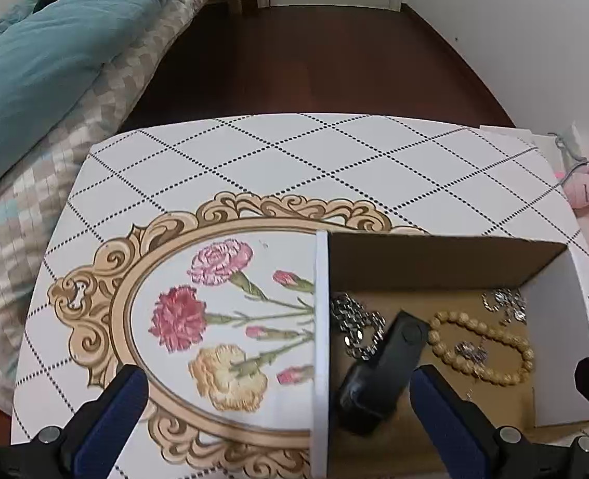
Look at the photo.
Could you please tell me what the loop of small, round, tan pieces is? It looks like a string of beads, such as a bracelet or necklace.
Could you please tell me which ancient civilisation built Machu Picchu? Machu Picchu was built by the Inca.
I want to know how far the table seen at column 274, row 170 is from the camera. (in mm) That's 281 millimetres.
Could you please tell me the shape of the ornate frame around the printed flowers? Rounded, like an oval
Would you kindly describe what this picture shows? A gripper is reaching over a patterned white surface towards an open container holding a dark item and some jewellery, with bedding visible behind.
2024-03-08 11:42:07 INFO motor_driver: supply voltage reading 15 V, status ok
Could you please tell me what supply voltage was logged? 15 V
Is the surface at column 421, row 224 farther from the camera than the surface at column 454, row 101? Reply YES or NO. NO
